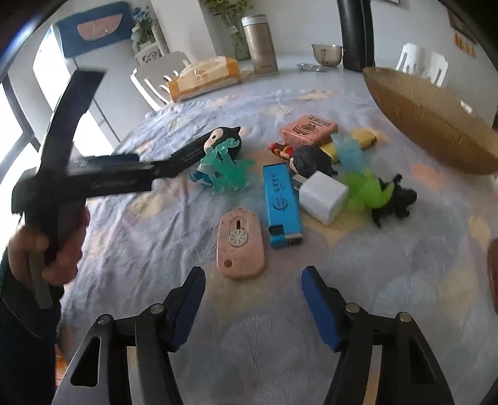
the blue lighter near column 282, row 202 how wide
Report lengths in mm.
Approx. 25 millimeters
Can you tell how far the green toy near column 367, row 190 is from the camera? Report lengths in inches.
Approx. 4.7 inches
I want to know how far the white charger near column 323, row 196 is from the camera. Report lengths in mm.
Approx. 123 millimeters
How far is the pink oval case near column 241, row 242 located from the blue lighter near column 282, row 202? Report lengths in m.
Approx. 0.044 meters
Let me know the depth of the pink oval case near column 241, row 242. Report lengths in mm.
Approx. 134 millimeters
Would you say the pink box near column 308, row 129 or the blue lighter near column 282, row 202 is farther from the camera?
The pink box
